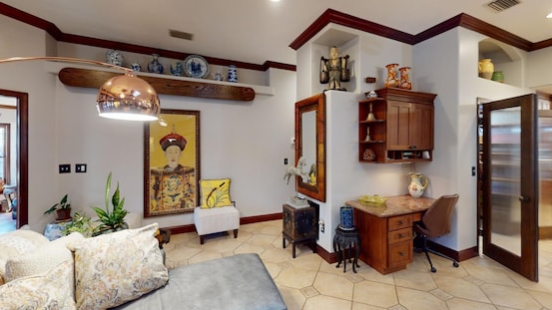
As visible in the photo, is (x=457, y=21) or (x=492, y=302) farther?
(x=457, y=21)

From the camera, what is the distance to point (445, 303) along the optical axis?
6.85 ft

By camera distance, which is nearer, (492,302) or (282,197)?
(492,302)

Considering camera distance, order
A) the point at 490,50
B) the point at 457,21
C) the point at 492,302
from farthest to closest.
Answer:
the point at 490,50
the point at 457,21
the point at 492,302

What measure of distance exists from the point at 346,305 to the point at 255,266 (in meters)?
0.95

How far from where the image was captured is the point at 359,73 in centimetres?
309

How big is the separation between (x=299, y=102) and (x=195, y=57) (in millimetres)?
1978

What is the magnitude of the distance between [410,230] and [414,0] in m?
2.51

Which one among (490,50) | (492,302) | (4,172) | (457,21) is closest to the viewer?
(492,302)

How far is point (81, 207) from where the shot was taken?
353 cm

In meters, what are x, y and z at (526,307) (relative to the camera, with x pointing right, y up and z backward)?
(2.20, -1.34, -1.99)

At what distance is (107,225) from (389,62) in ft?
12.1

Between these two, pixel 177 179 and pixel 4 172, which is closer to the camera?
pixel 177 179

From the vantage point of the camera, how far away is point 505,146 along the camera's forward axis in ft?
9.15

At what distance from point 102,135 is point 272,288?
343 centimetres

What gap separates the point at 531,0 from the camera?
99.6 inches

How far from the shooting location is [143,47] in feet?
12.8

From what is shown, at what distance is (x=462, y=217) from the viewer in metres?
2.93

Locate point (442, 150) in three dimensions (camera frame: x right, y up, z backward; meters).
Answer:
(2.17, 0.06, -3.07)

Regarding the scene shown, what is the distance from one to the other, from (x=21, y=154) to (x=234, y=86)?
9.28ft

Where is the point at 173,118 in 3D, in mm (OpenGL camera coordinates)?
(-1629, 583, -3977)

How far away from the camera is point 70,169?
3492mm

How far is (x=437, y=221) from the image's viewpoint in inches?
104
